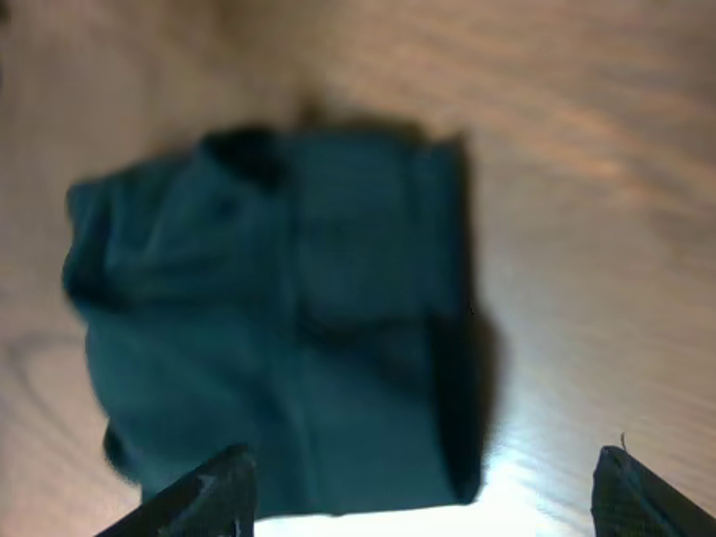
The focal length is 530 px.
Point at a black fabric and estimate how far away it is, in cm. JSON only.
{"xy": [269, 280], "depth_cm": 25.3}
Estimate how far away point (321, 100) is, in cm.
28.9
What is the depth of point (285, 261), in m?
0.253
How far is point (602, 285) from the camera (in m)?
0.254
